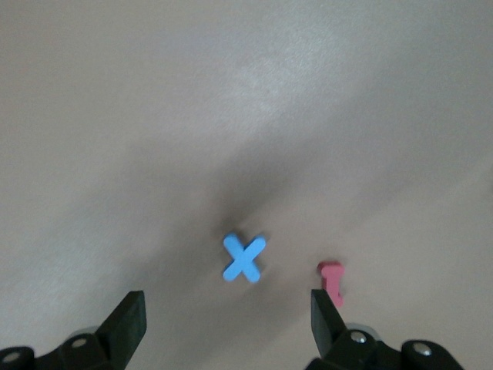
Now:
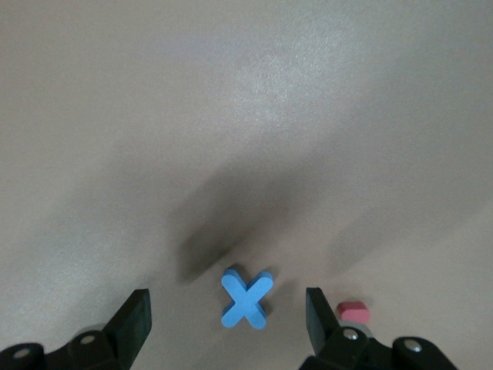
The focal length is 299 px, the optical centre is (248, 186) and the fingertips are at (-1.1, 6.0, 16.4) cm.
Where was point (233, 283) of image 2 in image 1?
[233, 244]
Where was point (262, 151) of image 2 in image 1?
[257, 136]
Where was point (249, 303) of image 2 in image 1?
[246, 260]
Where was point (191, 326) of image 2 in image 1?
[197, 281]
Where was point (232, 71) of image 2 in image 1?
[233, 70]
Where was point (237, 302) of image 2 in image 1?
[236, 260]
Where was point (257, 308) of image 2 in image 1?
[252, 265]
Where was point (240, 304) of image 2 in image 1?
[239, 262]
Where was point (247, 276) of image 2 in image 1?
[245, 238]
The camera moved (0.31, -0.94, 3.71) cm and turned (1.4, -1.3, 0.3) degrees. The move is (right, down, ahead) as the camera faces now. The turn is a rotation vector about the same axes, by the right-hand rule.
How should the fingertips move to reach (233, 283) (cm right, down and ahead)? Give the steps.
In image 1: (233, 244)
Lens distortion: small
Without the rotation = (233, 244) rotated by (-1.4, 1.3, -0.3) degrees = (240, 252)
Shift in y = 252 − 283 = -31 px
Pixels from centre = 252 − 186 = 66 px
Depth = (focal length × move down − pixels from centre × move ahead) / shift = (299 × (-0.94) − 66 × 3.71) / (-31) = (-281.06 − 244.86) / (-31) = -525.92 / (-31) = 17.0 cm
Right of the camera = (x − centre x) × depth / focal length = (233 − 248) × 17.0 / 299 = -0.9 cm
Down from the camera = (y − centre y) × depth / focal length = (283 − 186) × 17.0 / 299 = 5.5 cm
From the fingertips = (right, down, depth) − fingertips = (-0.9, 5.5, 17.0) − (-1.1, 6.0, 16.4) = (0.2, -0.5, 0.6) cm
Between the fingers? maybe
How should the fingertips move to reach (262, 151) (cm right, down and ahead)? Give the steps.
In image 1: (257, 136)
Lens distortion: small
Without the rotation = (257, 136) rotated by (-1.4, 1.3, -0.3) degrees = (264, 143)
Shift in y = 143 − 151 = -8 px, too small to triangulate
Depth by eye ≈ 16.3 cm
Right of the camera = (x − centre x) × depth / focal length = (262 − 248) × 16.3 / 299 = 0.8 cm
Down from the camera = (y − centre y) × depth / focal length = (151 − 186) × 16.3 / 299 = -1.9 cm
From the fingertips = (right, down, depth) − fingertips = (0.8, -1.9, 16.3) − (-1.1, 6.0, 16.4) = (1.9, -7.9, -0.1) cm
Between the fingers? no
